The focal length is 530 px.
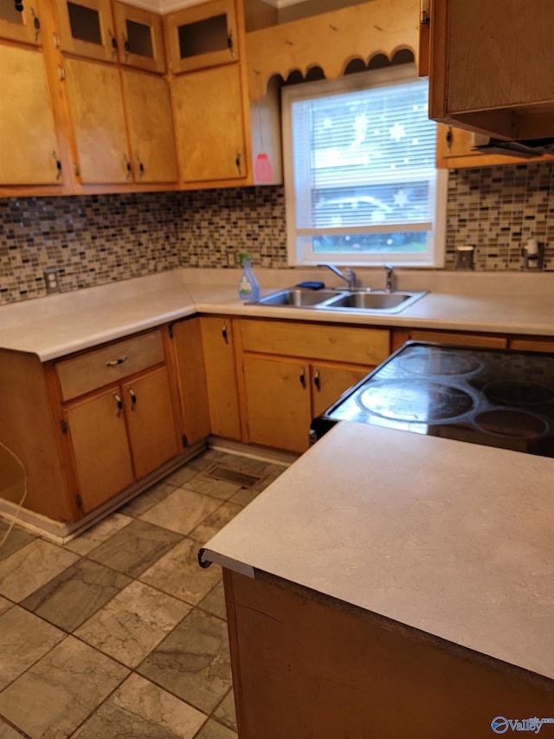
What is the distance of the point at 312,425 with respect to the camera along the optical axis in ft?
4.10

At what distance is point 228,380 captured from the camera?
2.89 m

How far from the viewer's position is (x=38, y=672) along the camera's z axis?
169 centimetres

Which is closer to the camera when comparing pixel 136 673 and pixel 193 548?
pixel 136 673

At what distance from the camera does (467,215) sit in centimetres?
261

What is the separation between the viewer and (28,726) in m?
1.52

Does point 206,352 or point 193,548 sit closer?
point 193,548

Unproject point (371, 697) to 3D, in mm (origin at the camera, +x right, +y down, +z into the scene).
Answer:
(144, 499, 806)

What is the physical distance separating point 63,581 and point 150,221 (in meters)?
2.12

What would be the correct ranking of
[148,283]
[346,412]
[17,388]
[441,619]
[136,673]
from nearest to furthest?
[441,619], [346,412], [136,673], [17,388], [148,283]

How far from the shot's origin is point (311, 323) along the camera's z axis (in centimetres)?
253

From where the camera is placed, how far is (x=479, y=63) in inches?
27.1

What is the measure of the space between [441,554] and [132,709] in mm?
1250

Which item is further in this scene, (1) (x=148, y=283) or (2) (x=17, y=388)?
(1) (x=148, y=283)

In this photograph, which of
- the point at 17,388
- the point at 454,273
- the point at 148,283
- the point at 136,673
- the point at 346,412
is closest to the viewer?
the point at 346,412

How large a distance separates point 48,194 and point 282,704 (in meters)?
2.24

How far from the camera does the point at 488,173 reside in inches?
98.5

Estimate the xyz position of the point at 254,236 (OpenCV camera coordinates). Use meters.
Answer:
(-0.13, -0.81, 3.23)

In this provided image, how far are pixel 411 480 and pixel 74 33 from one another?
8.15 ft

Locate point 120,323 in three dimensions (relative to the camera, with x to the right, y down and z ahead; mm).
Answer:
(-723, -212, 2449)

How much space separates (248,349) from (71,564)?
1284 mm

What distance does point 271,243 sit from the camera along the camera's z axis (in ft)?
10.4

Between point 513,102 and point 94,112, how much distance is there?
2.34m
